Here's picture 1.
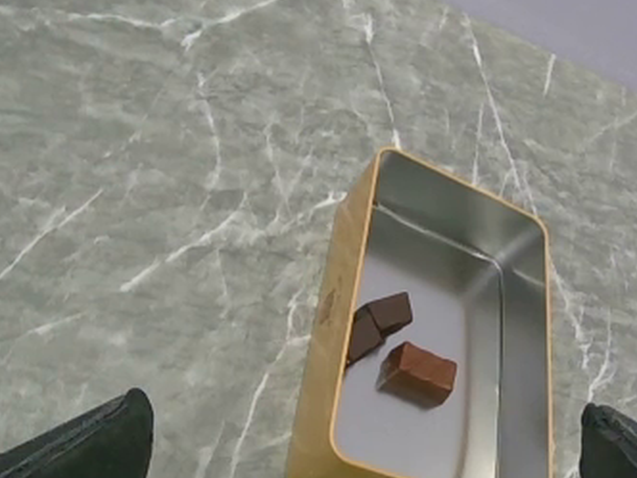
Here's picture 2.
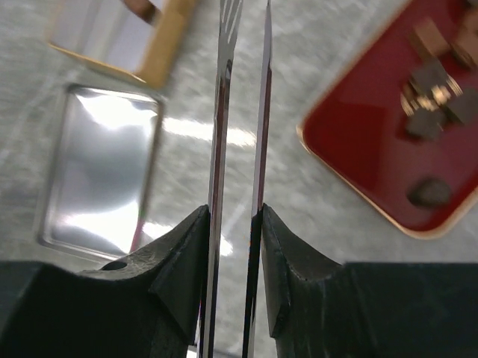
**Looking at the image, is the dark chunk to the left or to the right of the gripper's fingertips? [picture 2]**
Right.

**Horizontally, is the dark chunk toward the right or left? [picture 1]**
Right.

